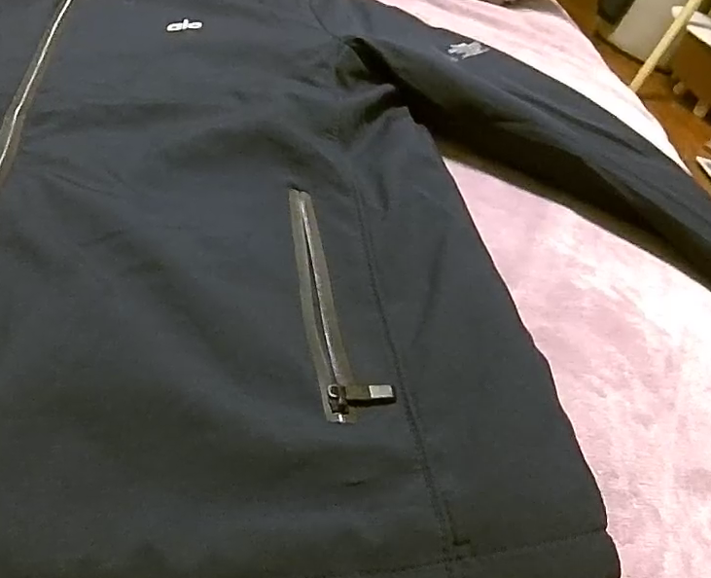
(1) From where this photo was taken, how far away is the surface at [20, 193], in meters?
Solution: It's 0.368 meters away.
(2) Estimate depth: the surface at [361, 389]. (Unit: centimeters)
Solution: Roughly 31.2 centimeters.
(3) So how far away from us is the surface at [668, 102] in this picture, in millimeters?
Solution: Close to 2193 millimeters.
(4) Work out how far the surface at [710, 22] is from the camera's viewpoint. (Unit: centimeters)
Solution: Approximately 204.1 centimeters.
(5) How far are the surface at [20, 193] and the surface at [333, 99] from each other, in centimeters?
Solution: roughly 21.2 centimeters
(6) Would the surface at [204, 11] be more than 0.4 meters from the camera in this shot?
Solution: yep
